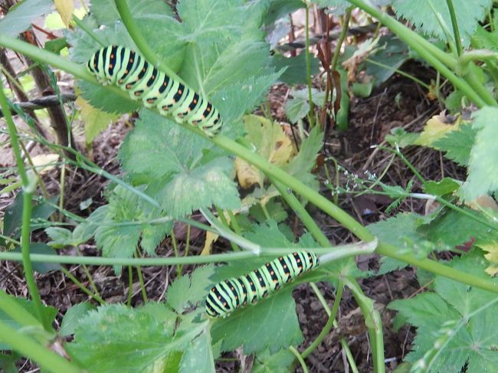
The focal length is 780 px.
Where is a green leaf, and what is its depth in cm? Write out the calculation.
Pixel: (178, 167)
Opposite edges: (130, 133), (237, 207)
Size in pixels = sqrt((237 - 130)^2 + (207 - 133)^2) = 130 px
True size ≈ 4.0 cm
Depth = focal length * true size / size in pixels = 780 * 4.0 / 130 = 24.0 cm
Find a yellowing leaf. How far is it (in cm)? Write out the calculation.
Pixel: (264, 147)
Opposite edges: (247, 188), (273, 122)
Size in pixels = sqrt((273 - 247)^2 + (188 - 122)^2) = 71 px
True size ≈ 3.3 cm
Depth = focal length * true size / size in pixels = 780 * 3.3 / 71 = 36.3 cm
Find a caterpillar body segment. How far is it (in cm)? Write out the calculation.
Pixel: (152, 88)
Opposite edges: (94, 54), (221, 125)
Size in pixels = sqrt((221 - 94)^2 + (125 - 54)^2) = 145 px
True size ≈ 4.3 cm
Depth = focal length * true size / size in pixels = 780 * 4.3 / 145 = 23.1 cm
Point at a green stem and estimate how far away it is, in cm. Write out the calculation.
Pixel: (295, 185)
Opposite edges: (215, 136), (373, 237)
Size in pixels = sqrt((373 - 215)^2 + (237 - 136)^2) = 188 px
True size ≈ 5.3 cm
Depth = focal length * true size / size in pixels = 780 * 5.3 / 188 = 22.0 cm
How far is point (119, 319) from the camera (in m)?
0.227
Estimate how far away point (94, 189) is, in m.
0.410
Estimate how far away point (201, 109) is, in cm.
22.9
